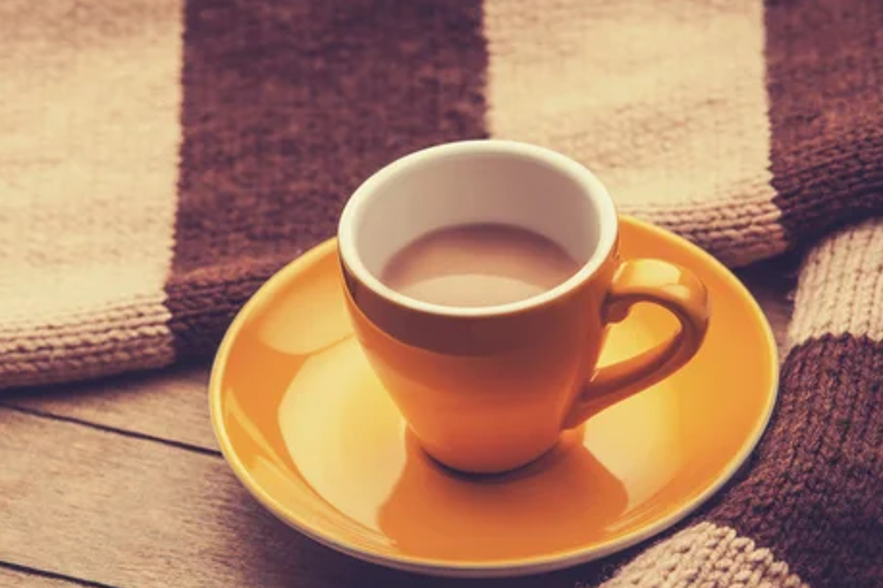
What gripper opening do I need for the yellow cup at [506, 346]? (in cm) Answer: 6.8 cm
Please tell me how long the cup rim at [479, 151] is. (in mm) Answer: 61 mm
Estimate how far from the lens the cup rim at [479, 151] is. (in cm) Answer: 44.5 cm
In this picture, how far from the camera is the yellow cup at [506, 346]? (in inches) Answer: 16.1 in
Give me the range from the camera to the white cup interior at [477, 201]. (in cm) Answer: 45.1 cm
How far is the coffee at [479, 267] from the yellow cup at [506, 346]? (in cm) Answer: 4.3 cm
